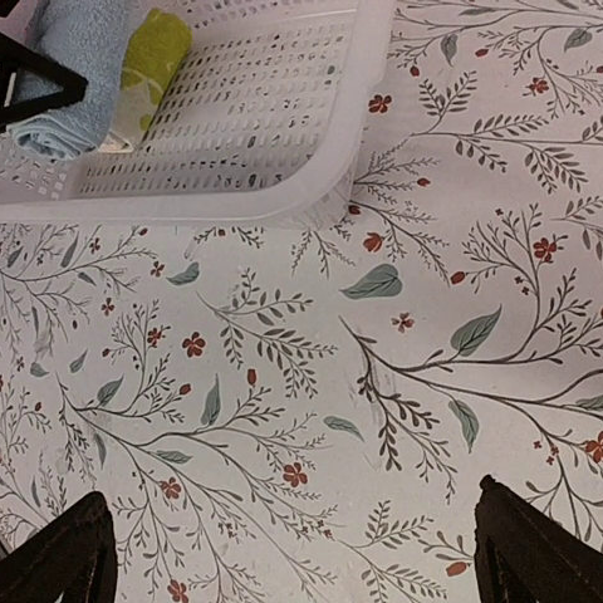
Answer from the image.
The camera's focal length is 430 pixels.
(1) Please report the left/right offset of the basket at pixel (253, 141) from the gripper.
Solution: 2.6 cm to the left.
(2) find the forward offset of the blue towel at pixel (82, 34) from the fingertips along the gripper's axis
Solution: Roughly 21.7 cm.
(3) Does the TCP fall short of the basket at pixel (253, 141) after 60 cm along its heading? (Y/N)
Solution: N.
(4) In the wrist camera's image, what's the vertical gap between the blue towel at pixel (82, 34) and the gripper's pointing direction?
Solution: 15.1 cm up.
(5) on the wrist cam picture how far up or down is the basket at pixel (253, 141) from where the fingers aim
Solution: 6.5 cm up.
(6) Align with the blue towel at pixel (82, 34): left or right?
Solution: Left.
